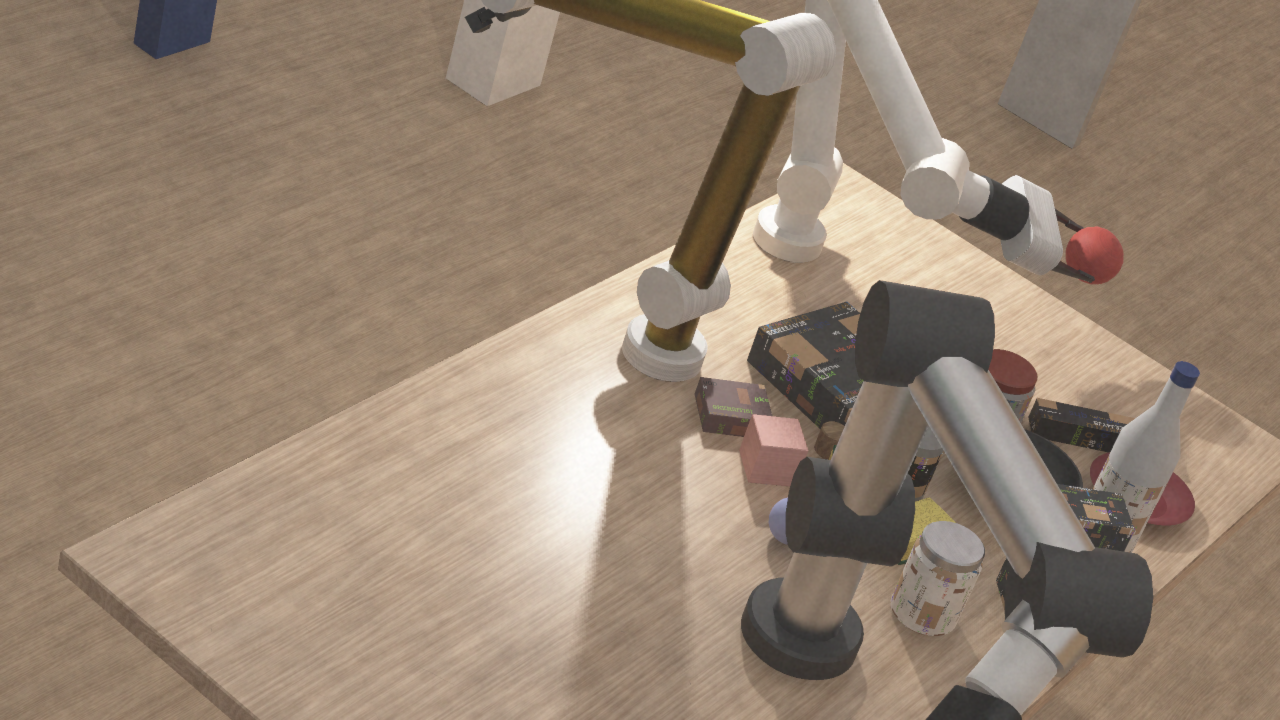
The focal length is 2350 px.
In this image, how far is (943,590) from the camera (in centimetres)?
265.9

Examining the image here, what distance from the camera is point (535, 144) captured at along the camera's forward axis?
5.05 m

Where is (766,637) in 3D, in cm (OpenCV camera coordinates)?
(13.9, 30.5, 258.5)

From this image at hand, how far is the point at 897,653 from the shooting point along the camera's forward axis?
267.1 centimetres

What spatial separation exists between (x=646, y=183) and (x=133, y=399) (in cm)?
140.1

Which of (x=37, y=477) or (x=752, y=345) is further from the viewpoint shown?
(x=37, y=477)

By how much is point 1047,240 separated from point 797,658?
2.591 ft

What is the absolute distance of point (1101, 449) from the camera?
10.151 feet

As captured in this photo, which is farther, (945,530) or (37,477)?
(37,477)

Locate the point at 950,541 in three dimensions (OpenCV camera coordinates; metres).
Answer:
(0.353, 0.206, 2.669)

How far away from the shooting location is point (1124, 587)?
2.28m

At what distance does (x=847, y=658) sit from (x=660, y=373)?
1.710 ft

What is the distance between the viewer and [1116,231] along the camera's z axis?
212.31 inches

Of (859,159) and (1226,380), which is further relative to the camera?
(859,159)

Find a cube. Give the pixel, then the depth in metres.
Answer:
(772, 449), 2.822 metres

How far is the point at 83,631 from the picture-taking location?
11.772 feet

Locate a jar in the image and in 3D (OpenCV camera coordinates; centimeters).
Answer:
[938,578], at (33.7, 24.7, 265.2)

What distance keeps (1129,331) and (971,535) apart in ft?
8.14

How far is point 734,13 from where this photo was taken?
2.72 metres
